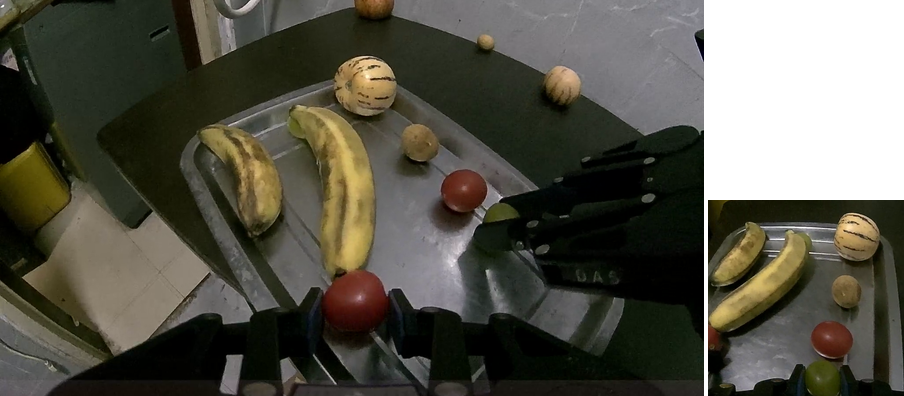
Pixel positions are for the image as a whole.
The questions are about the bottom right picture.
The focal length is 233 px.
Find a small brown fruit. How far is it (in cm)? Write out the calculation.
Location: (846, 291)
Endpoints: (846, 275), (846, 308)
Span in pixels = 308 - 275 = 33 px
Physical span: about 3.0 cm
Distance = focal length * physical span / span in pixels = 233 * 3.0 / 33 = 21.2 cm
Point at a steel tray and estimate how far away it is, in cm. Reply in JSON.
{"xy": [770, 350], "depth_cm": 19.7}
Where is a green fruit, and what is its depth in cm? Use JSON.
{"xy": [823, 379], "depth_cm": 13.5}
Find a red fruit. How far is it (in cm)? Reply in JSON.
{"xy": [831, 339], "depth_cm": 17.4}
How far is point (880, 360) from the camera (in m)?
0.183
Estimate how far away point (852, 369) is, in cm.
18.4
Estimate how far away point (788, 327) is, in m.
0.211
